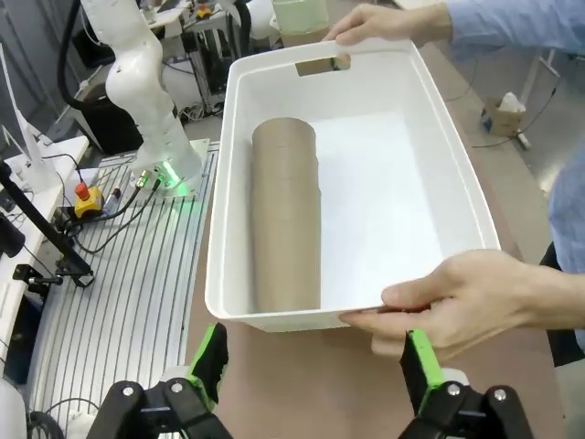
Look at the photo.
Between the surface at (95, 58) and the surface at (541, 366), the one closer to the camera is the surface at (541, 366).
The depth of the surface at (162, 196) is 84.5 cm.
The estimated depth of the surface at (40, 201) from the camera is 75.5 cm.
